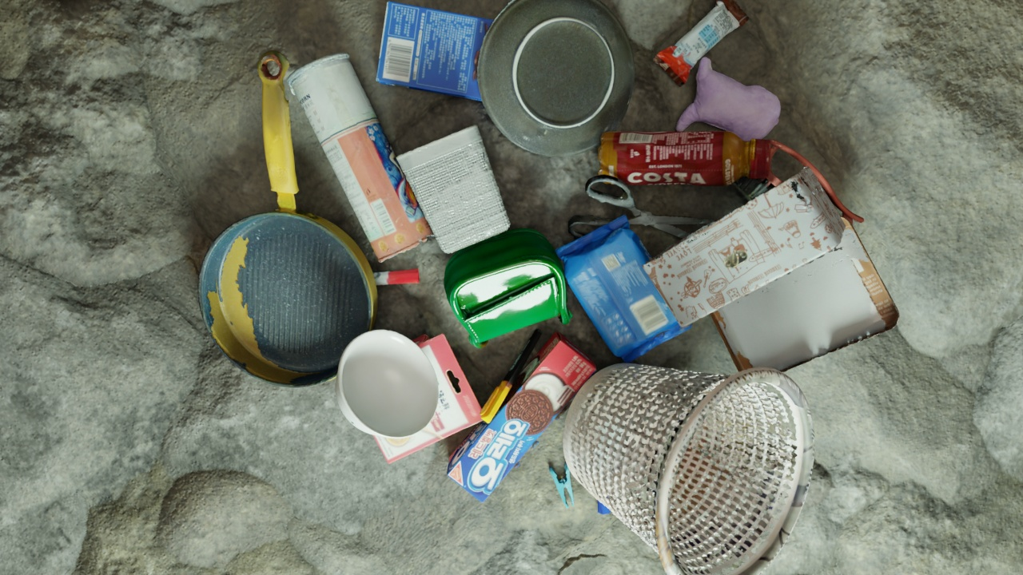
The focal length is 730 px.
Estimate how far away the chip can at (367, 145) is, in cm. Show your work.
Opposite edges: (313, 60), (405, 252)
Physical size across the view: about 22.8 cm
Apparent size = sqrt((405 - 313)^2 + (252 - 60)^2) = 213 px
Distance from the camera = focal length * physical size / apparent size = 730 * 22.8 / 213 = 78.1 cm
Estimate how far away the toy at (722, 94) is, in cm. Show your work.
Opposite edges: (696, 90), (778, 121)
Physical size across the view: about 9.7 cm
Apparent size = sqrt((778 - 696)^2 + (121 - 90)^2) = 88 px
Distance from the camera = focal length * physical size / apparent size = 730 * 9.7 / 88 = 80.5 cm
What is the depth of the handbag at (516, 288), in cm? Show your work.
Opposite edges: (448, 301), (563, 269)
Physical size across the view: about 13.2 cm
Apparent size = sqrt((563 - 448)^2 + (301 - 269)^2) = 119 px
Distance from the camera = focal length * physical size / apparent size = 730 * 13.2 / 119 = 81.0 cm
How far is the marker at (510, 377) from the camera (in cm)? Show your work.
Opposite edges: (541, 334), (483, 421)
Physical size across the view: about 11.9 cm
Apparent size = sqrt((541 - 483)^2 + (421 - 334)^2) = 105 px
Distance from the camera = focal length * physical size / apparent size = 730 * 11.9 / 105 = 82.7 cm
